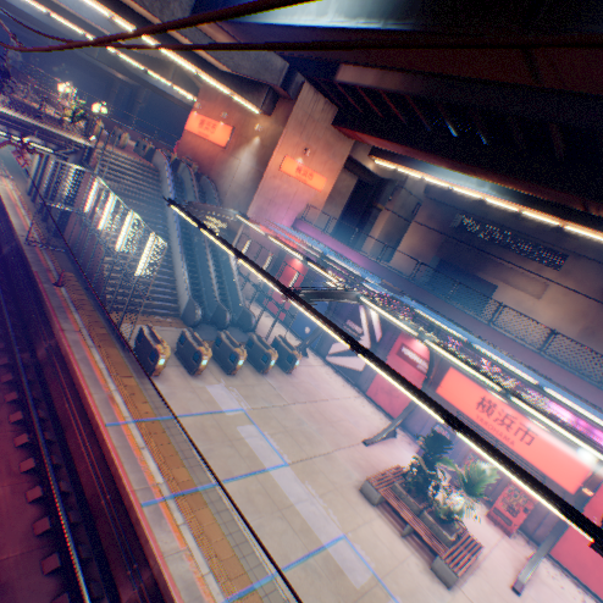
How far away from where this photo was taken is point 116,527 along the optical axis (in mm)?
10300

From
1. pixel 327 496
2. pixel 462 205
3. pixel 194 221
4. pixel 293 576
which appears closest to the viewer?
pixel 293 576

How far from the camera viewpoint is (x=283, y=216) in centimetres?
2792

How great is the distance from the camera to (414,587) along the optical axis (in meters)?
12.0

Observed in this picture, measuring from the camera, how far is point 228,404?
16.1 metres

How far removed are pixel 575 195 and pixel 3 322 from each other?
24883 millimetres

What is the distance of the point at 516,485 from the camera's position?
55.5 feet

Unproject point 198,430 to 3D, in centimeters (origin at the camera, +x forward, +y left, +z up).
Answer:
(1384, 363, -449)

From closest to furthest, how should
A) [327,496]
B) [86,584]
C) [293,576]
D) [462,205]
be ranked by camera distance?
[86,584]
[293,576]
[327,496]
[462,205]

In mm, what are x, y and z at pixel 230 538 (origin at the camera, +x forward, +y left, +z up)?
(10606, 1907, -6282)

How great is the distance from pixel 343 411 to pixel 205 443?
8.77 meters

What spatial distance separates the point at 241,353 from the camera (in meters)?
17.9

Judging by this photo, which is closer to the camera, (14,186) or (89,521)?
(89,521)

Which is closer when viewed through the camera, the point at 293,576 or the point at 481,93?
the point at 293,576

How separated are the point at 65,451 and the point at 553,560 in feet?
63.0

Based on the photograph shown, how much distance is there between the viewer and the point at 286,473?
45.8 ft

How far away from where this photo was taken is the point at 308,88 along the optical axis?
24.0 m

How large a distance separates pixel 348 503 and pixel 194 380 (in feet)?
25.1

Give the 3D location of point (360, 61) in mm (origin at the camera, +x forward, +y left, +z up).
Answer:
(13602, -2096, 8554)

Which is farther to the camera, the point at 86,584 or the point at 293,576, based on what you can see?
the point at 293,576

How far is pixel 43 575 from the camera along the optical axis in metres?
9.00

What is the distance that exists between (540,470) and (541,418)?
11.2m

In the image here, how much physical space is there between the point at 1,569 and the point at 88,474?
2967 millimetres
